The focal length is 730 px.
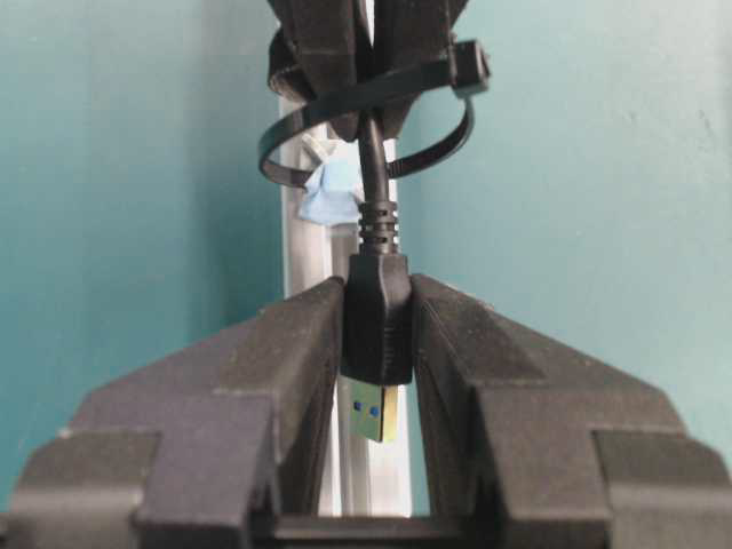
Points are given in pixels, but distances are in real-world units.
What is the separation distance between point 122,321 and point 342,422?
0.232 feet

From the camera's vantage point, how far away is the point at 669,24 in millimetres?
231

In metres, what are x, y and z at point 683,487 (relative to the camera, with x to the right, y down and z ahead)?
(0.030, 0.020, 0.065)

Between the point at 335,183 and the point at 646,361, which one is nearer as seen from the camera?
the point at 335,183

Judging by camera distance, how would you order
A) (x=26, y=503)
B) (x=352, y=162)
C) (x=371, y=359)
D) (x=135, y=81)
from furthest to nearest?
(x=135, y=81) > (x=352, y=162) > (x=371, y=359) > (x=26, y=503)

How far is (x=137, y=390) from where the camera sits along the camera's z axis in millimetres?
80

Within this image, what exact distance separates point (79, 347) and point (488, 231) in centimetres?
12.3

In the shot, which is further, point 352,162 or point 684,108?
point 684,108

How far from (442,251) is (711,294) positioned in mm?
85

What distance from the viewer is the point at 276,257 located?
0.695 ft

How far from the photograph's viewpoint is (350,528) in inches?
2.70

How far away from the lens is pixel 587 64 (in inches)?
8.95

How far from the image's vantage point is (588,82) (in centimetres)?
22.7

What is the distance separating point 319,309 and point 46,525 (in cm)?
6.5

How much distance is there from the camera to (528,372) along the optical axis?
85 mm

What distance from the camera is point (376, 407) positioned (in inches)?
6.16

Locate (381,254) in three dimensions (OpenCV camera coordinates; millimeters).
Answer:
(6, -3, 155)
